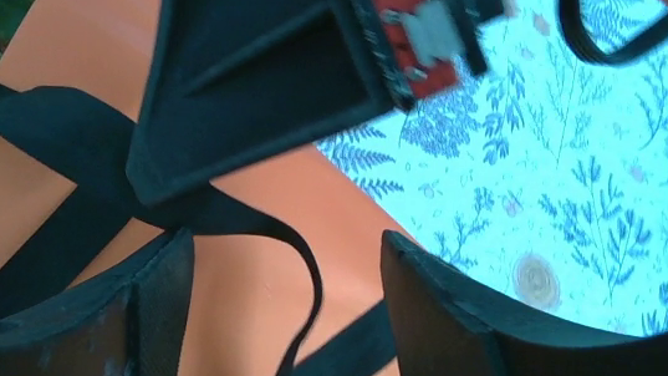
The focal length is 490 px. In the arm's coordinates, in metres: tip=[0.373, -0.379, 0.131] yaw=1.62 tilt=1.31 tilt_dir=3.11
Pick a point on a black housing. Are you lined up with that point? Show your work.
Black housing: pixel (261, 39)
Going straight down, the gripper lands at: (285, 237)
Gap right in the picture: about -0.022 m
Gap up in the picture: about 0.026 m
Picture right, in the arm's axes = (cos(yaw), sin(yaw)) = (cos(1.62), sin(1.62)) = (-0.049, 0.999)
Picture up, in the arm's axes = (-sin(yaw), cos(yaw)) = (-0.999, -0.049)
Move = gap right * picture right + gap up * picture up = -0.022 * (-0.049, 0.999) + 0.026 * (-0.999, -0.049) = (-0.025, -0.023) m
New position = tip + move = (0.373, -0.379) + (-0.025, -0.023) = (0.348, -0.402) m
Distance to move = sqrt((-0.025)^2 + (-0.023)^2) = 0.034 m
Lined up (within 0.02 m)? 0.034 >= 0.02, so no
